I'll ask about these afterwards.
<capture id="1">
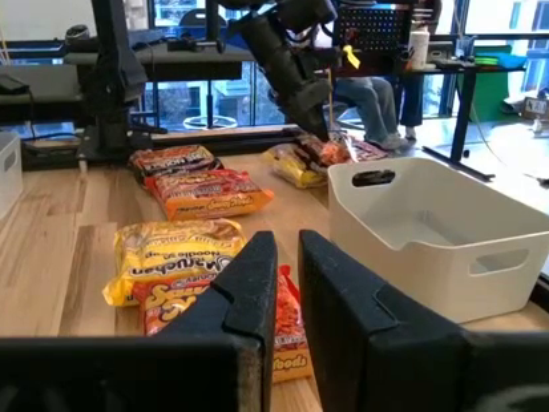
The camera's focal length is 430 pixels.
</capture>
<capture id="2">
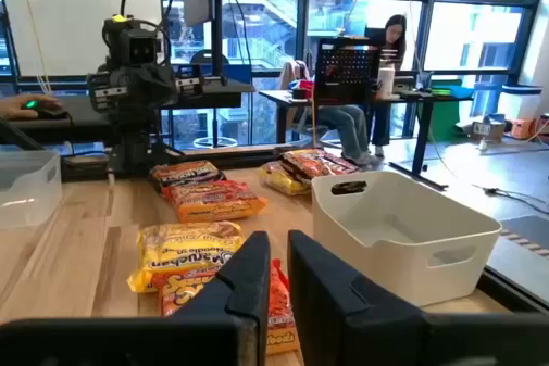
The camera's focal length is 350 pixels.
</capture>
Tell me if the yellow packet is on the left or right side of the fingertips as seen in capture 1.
left
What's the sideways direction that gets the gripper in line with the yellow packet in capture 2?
left
